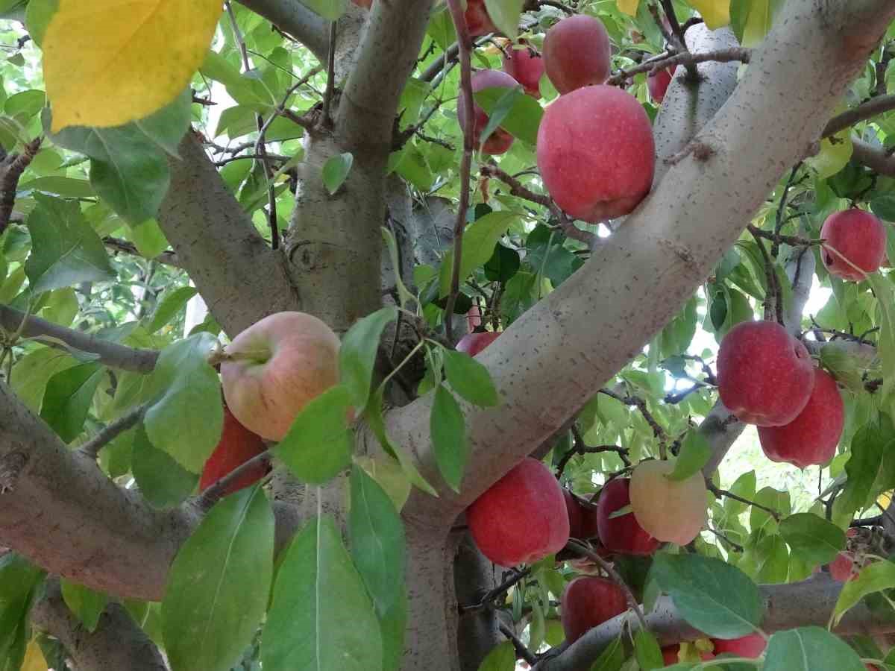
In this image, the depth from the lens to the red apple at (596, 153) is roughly 76.9 cm.
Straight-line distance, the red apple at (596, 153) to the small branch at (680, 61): 10.1 cm.
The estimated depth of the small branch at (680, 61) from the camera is 82.1 cm.
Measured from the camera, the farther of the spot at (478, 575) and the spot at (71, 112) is the spot at (478, 575).
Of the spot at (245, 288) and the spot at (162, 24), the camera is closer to the spot at (162, 24).
